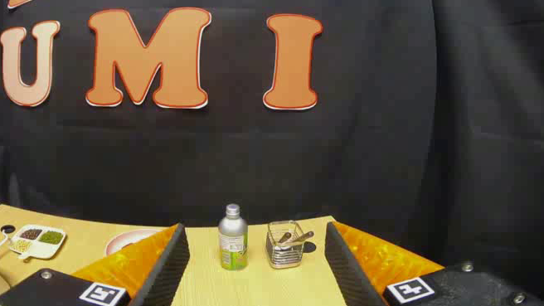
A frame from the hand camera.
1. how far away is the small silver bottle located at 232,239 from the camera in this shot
53.2 centimeters
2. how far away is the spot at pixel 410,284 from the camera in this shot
7.4 centimeters
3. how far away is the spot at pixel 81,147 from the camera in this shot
70.4 centimeters
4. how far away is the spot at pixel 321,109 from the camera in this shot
78.3 centimeters
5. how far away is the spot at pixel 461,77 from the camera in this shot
65.5 centimeters
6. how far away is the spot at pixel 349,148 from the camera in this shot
84.4 centimeters
